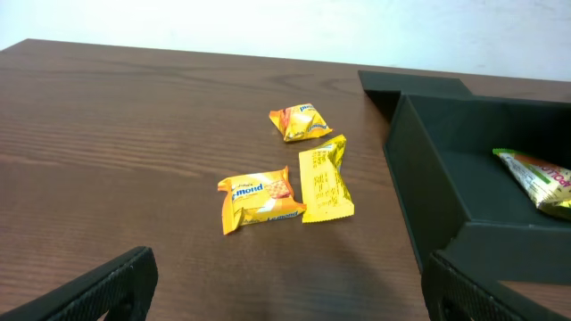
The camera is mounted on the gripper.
Camera distance of the yellow candy packet seen at (x=327, y=201)? Reply in plain English.
The scene depth at the yellow candy packet seen at (x=327, y=201) is 11.0 inches.

What lateral offset do the fingertips have to make up to be aligned with the Apollo packet seen at (x=259, y=201)? Reply in plain English.
The lateral shift required before the jaws line up with the Apollo packet seen at (x=259, y=201) is 1.0 inches to the left.

What advance is still needed to bring the fingertips level with the Apollo packet seen at (x=259, y=201)? Reply in plain English.
Counting only the direction the gripper points, the Apollo packet seen at (x=259, y=201) is ahead of the jaw tips by 6.3 inches.

How far across, left or right, is the yellow candy packet seen at (x=327, y=201) from the jaws? Reply in plain English.
The sideways correction needed to align the end effector with the yellow candy packet seen at (x=327, y=201) is 1.5 inches to the right.

